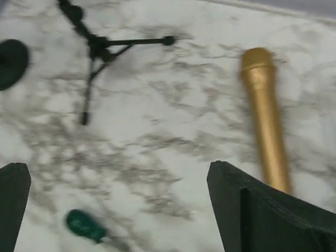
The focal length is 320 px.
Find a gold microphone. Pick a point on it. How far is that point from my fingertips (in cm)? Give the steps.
Where the fingertips would meet: at (118, 170), depth ≈ 14.9 cm
Gold microphone: at (264, 117), depth ≈ 38.9 cm
Ahead = object depth - fingertip depth = 38.9 - 14.9 = 24.0 cm
Right of the fingertips ≈ 17.0 cm
Down from the fingertips ≈ -3.3 cm
Straight-line distance = sqrt(ahead^2 + right^2 + down^2) = sqrt(24.0^2 + 17.0^2 + (-3.3)^2) = 29.6 cm
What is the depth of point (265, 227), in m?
0.088
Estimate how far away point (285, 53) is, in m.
0.443
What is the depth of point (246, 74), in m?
0.413
